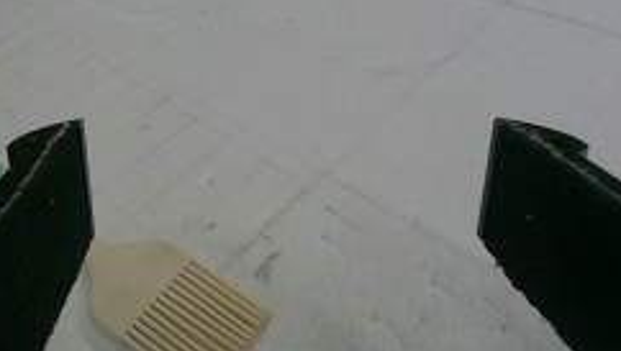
A straight line from the brush at (180, 308) to the spot at pixel (370, 290) would be 2.1 inches long.
Looking through the camera, the brush at (180, 308) is about 6.2 inches away.
From the viewpoint of this photo, the spot at pixel (375, 272) is 6.5 inches away.
